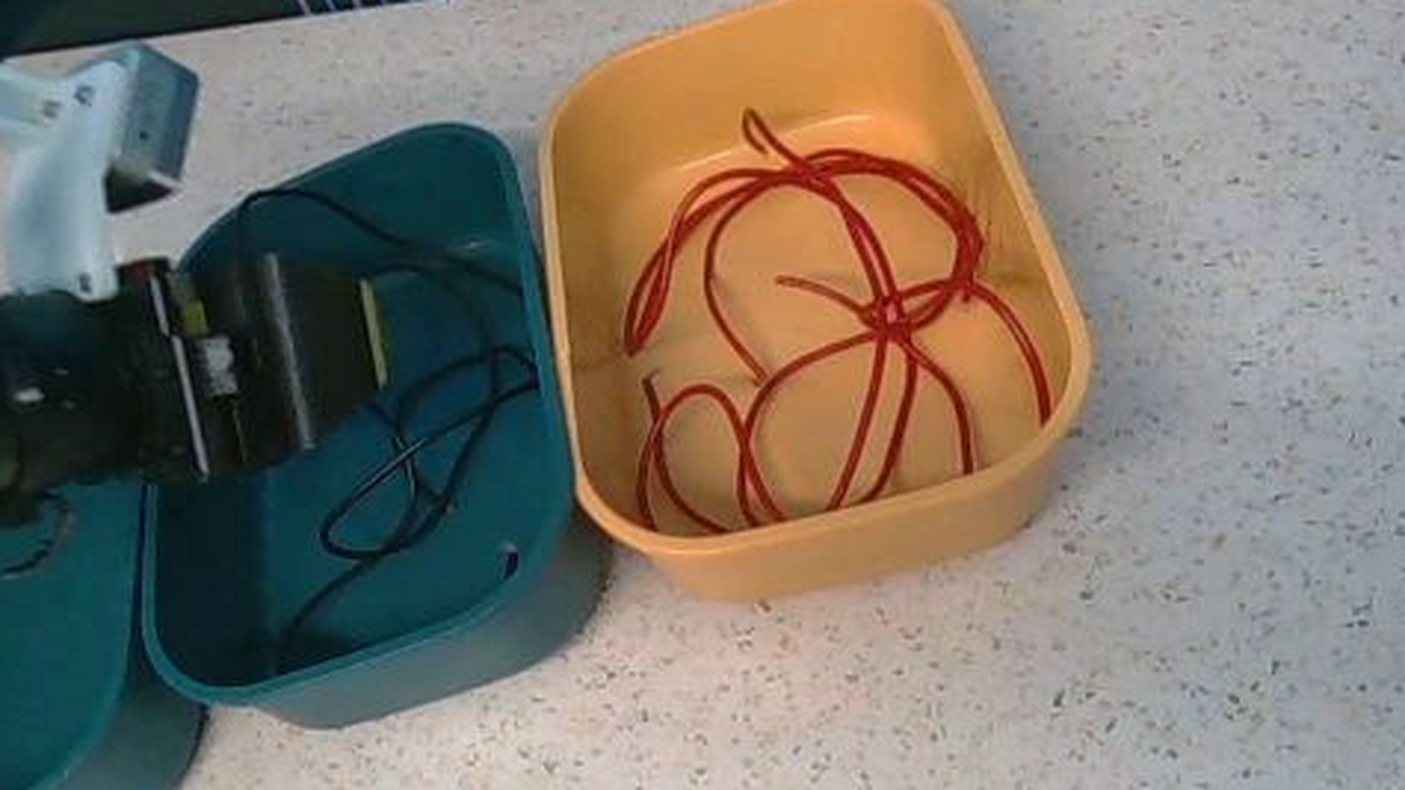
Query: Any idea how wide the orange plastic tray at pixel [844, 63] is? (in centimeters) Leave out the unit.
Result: 16.2
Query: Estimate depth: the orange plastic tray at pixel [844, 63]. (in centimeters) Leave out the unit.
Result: 47.6
